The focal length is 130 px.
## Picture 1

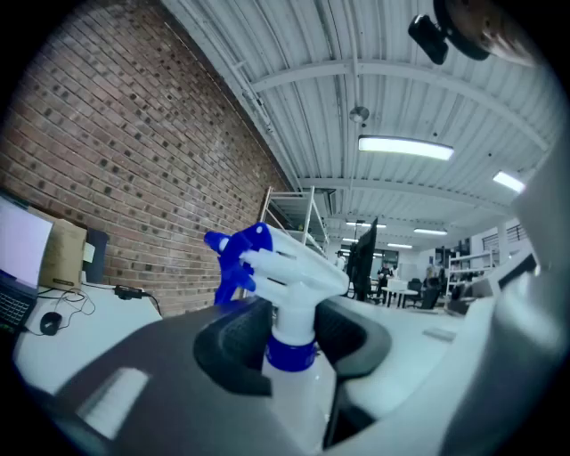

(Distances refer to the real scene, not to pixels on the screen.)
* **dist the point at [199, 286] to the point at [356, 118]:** 2.0m
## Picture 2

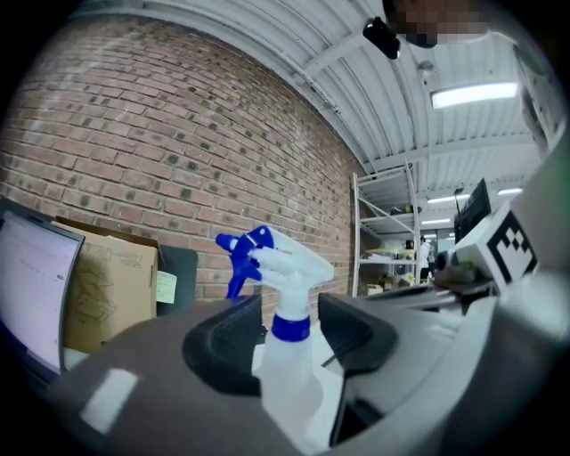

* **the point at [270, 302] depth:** 0.6m
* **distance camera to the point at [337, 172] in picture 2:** 1.2m
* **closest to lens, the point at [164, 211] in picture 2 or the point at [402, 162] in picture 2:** The point at [164, 211] in picture 2
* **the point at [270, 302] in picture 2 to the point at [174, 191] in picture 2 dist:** 0.6m
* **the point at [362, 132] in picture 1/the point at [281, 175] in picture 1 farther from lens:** The point at [281, 175] in picture 1
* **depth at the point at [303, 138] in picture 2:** 0.9m
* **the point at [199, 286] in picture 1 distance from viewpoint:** 0.9m
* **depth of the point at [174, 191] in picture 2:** 0.4m
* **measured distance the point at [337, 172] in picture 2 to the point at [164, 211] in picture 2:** 1.3m
